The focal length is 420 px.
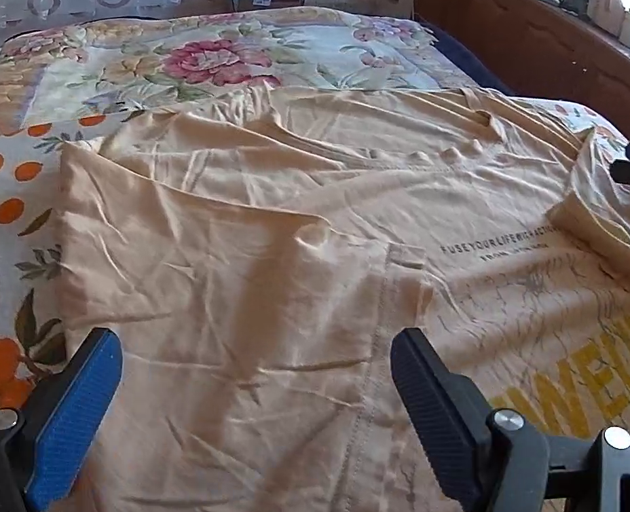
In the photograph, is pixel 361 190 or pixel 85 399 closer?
pixel 85 399

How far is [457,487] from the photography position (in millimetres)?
72

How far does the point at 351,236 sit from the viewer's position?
0.219 metres

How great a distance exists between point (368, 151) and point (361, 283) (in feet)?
0.372

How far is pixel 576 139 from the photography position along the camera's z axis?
0.347m

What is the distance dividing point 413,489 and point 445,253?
0.127 metres

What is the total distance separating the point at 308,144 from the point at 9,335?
0.205 m

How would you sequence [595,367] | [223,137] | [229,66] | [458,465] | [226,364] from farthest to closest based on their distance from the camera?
[229,66]
[223,137]
[595,367]
[226,364]
[458,465]

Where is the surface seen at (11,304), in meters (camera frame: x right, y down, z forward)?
(-0.142, 0.026, 0.161)

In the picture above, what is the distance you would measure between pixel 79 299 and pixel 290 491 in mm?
119

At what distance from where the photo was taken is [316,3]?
5.883 ft

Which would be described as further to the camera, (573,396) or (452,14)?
(452,14)

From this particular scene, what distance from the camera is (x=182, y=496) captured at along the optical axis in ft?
0.405

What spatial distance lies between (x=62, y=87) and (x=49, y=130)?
2.074ft

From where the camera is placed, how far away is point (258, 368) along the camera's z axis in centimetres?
16.3

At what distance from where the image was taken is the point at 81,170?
19.5 cm

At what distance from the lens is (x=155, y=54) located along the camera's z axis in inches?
35.37

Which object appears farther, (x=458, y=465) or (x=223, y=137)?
(x=223, y=137)

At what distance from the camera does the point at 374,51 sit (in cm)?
106.5

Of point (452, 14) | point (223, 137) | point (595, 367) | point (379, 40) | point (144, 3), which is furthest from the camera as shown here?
point (452, 14)

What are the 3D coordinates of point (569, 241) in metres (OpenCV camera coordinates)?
(0.176, -0.007, 0.250)

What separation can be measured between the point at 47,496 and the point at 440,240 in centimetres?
21.7

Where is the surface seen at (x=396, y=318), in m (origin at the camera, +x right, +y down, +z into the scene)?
(0.038, 0.028, 0.188)
